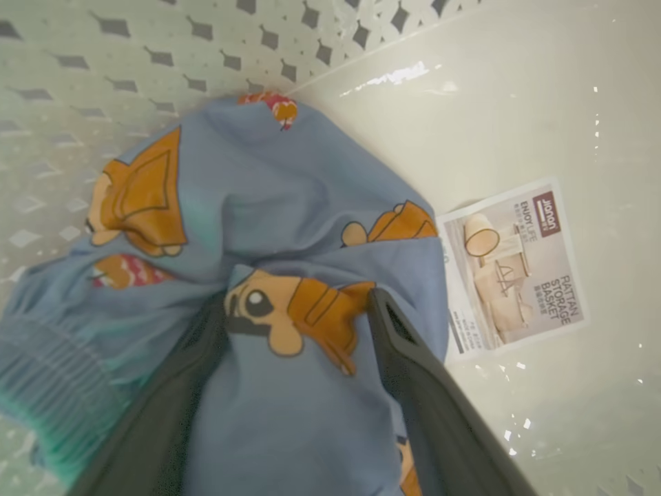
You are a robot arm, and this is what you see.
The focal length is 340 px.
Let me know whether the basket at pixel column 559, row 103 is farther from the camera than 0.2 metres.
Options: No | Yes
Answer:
No
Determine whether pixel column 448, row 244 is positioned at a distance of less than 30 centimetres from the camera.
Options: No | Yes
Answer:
Yes
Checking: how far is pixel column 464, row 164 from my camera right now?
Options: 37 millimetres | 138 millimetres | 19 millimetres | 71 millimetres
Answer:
138 millimetres
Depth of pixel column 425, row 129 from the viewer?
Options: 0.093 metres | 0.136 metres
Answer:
0.136 metres
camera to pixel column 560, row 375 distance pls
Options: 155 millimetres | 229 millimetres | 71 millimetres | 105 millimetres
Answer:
155 millimetres
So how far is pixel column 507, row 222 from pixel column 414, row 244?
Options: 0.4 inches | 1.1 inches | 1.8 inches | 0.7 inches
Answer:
1.8 inches
